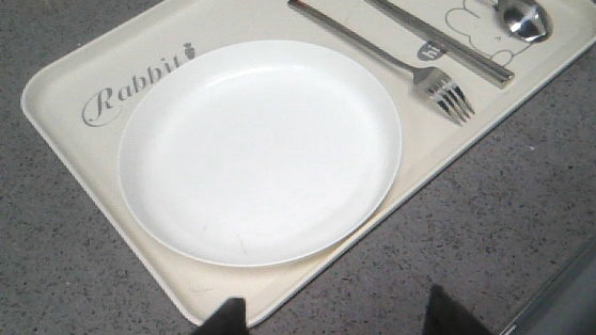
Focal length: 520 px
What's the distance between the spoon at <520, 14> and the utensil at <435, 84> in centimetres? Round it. It comes to 10 centimeters.
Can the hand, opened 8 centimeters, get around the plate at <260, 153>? no
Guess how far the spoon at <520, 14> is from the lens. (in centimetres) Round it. The depth is 40 centimeters.
